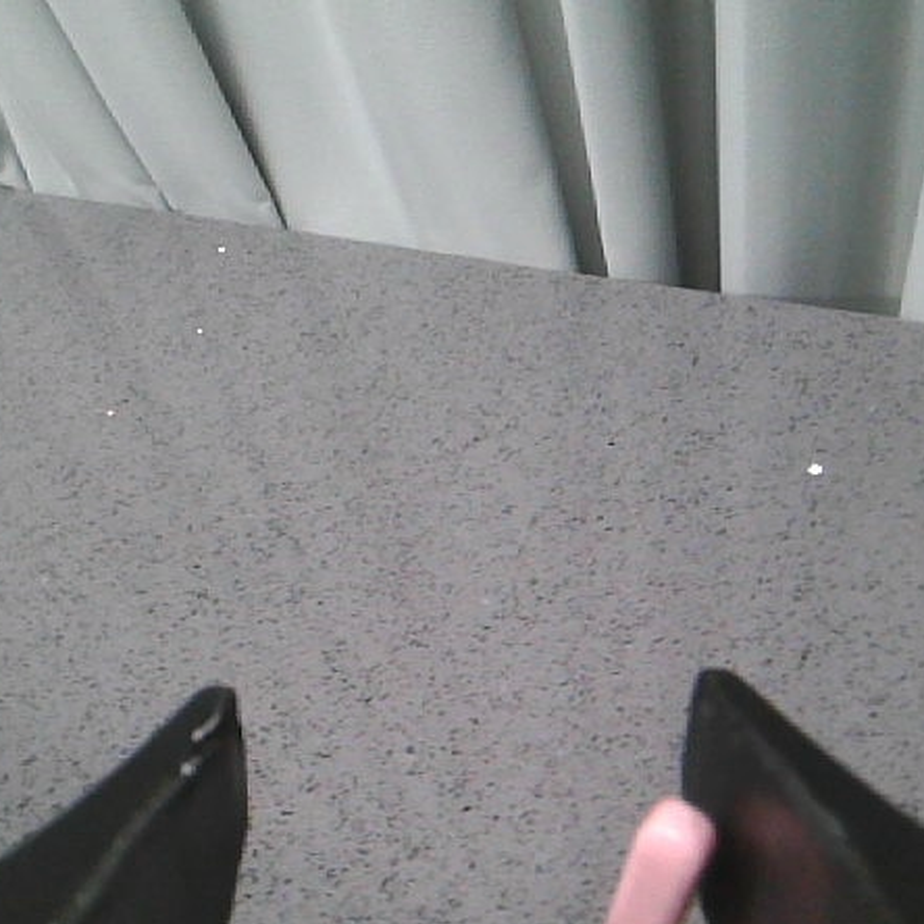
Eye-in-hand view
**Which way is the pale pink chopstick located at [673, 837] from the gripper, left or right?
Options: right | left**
right

